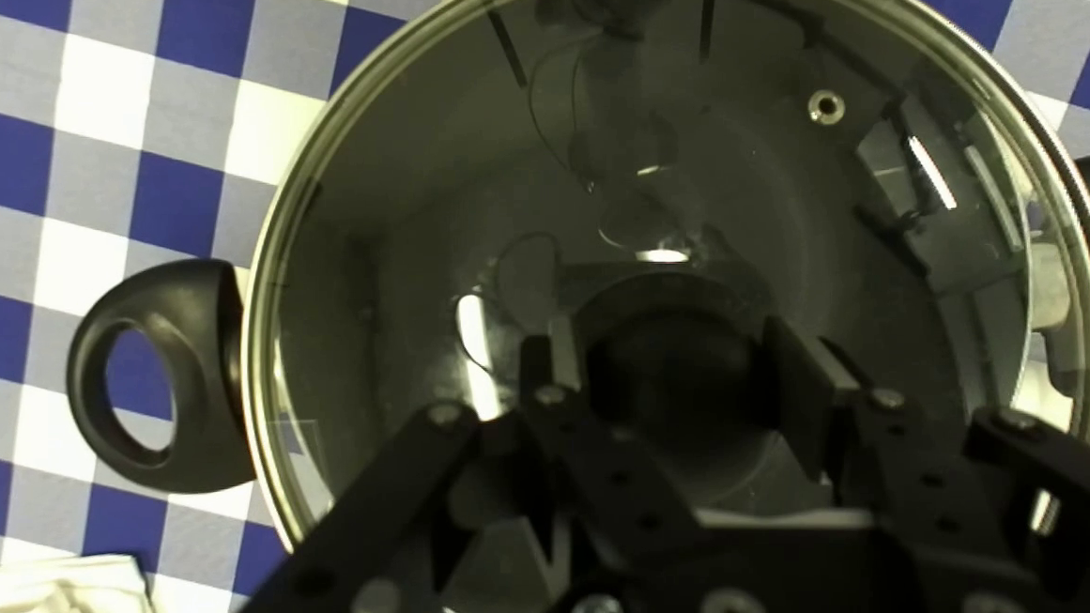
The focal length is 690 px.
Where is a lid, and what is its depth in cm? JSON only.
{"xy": [675, 126], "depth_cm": 20.3}
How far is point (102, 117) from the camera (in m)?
0.32
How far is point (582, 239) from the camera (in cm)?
20.6
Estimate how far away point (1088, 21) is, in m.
0.30
